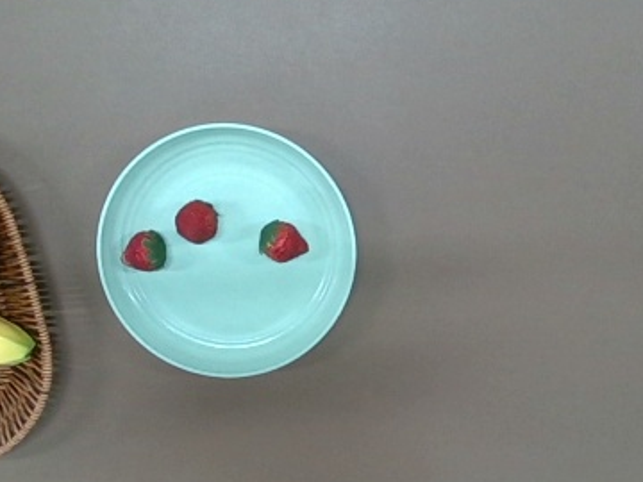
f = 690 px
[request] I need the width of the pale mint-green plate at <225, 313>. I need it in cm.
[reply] 20 cm
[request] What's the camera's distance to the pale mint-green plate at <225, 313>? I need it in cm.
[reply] 56 cm
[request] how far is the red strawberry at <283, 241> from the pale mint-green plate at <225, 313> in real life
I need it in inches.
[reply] 3 in
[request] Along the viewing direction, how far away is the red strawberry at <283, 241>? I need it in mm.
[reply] 516 mm
